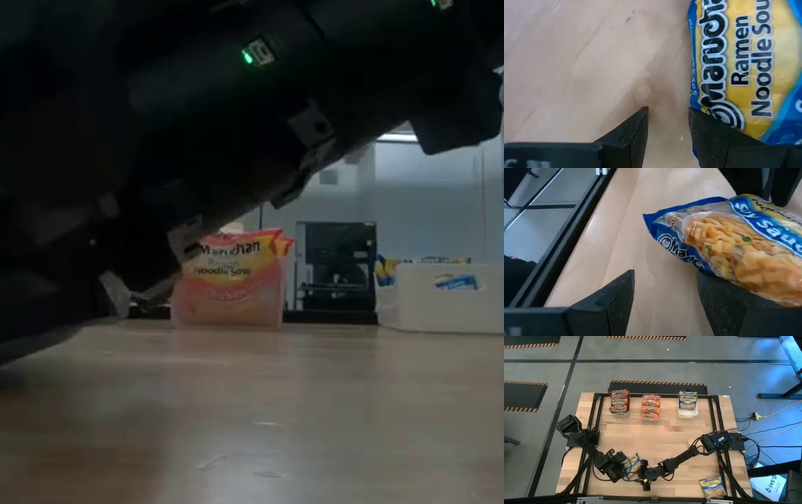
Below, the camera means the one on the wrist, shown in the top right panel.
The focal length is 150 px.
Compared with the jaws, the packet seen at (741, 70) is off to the right.
